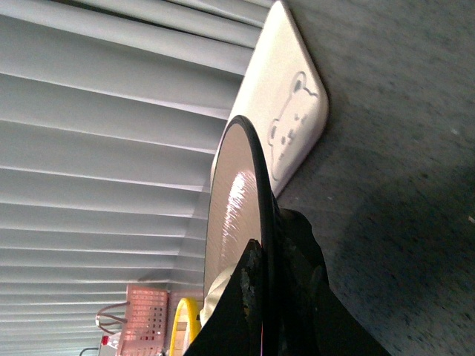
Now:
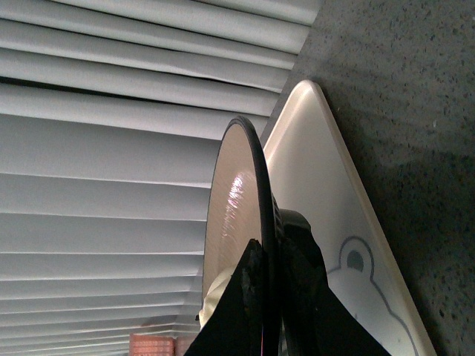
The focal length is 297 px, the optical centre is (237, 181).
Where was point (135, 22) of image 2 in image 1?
out of view
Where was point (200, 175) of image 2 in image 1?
[200, 99]
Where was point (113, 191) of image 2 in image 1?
[132, 115]
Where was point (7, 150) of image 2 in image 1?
[58, 64]
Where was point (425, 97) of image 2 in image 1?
out of view
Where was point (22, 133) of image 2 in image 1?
[71, 51]
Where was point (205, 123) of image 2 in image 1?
[208, 47]
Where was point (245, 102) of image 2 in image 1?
[238, 31]
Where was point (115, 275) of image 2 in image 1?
[121, 208]
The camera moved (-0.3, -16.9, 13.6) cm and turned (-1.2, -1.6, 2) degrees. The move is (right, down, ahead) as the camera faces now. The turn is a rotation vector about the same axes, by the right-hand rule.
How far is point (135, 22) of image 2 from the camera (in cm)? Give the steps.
Match in image 1: out of view, so can't triangulate
Estimated depth ≈ 28.7 cm
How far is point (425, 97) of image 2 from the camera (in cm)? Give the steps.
Match in image 1: out of view, so can't triangulate
Estimated depth ≈ 15.0 cm
